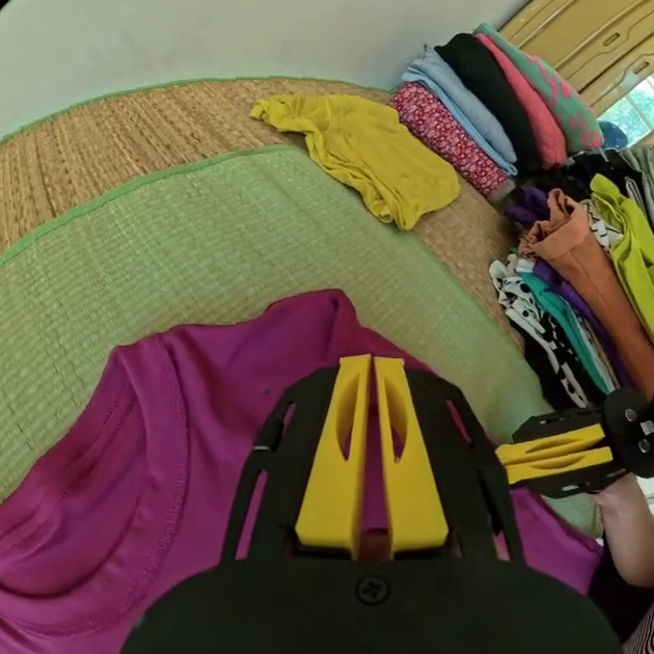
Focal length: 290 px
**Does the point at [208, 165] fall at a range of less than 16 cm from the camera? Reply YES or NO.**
NO

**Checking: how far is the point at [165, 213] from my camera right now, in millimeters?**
I'd say 270 mm.

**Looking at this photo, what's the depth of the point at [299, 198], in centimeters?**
It's 35.3 cm away.

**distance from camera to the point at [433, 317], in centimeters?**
Maybe 34.8 cm.

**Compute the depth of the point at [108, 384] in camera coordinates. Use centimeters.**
Somewhere near 17.3 cm.

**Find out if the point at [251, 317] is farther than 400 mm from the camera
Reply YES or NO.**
NO

